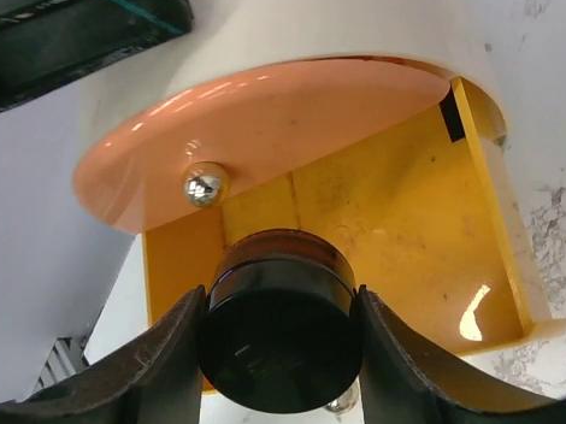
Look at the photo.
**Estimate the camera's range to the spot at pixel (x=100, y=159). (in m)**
Close to 0.209 m.

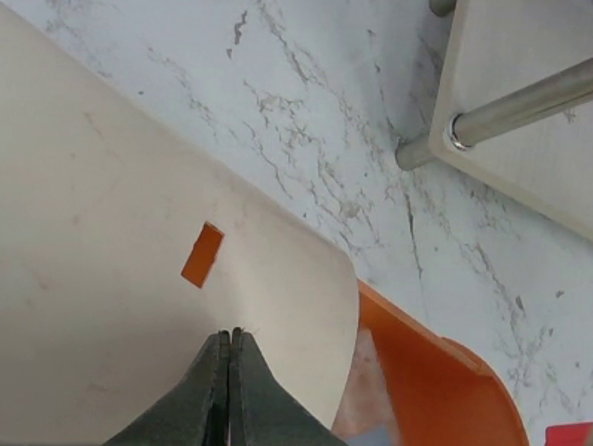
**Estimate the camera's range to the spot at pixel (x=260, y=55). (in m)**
Close to 0.470 m.

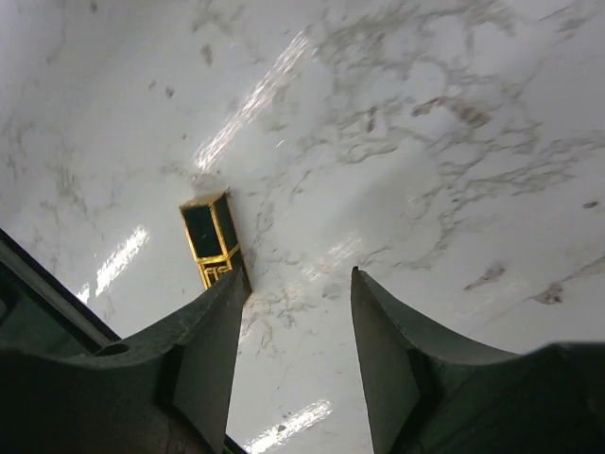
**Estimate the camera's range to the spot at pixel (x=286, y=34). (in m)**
Close to 0.202 m.

